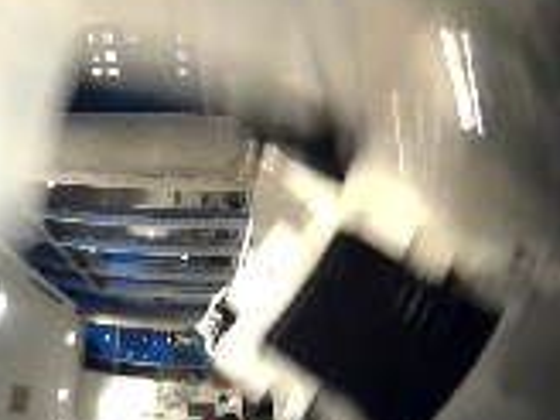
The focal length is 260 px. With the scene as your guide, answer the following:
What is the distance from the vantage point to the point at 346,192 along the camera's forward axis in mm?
366

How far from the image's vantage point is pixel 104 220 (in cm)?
318.3

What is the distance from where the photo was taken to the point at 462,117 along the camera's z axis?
6.90 inches

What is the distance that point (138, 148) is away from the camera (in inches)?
61.26

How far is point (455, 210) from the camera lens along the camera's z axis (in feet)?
0.64

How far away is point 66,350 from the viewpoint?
183.22 inches

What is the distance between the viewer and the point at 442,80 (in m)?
0.19

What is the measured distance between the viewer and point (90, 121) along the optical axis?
1.48 m

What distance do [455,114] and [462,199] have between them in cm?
6.7

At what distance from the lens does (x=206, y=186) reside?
1.85 metres

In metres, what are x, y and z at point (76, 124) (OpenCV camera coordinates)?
(-1.461, -0.543, 1.431)

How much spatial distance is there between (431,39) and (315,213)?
335 mm

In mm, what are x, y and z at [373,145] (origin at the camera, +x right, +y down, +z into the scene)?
(113, -71, 296)

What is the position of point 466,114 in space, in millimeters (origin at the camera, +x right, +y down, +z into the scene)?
(148, -63, 171)

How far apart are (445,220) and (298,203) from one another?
366 mm
